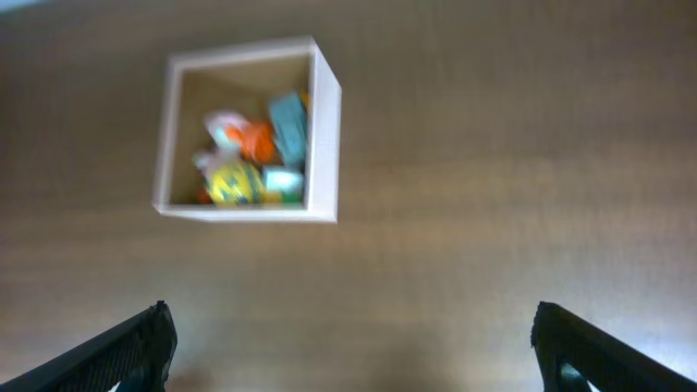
Is the yellow ball less than 79 centimetres away from the gripper tips or not? Answer yes or no.
yes
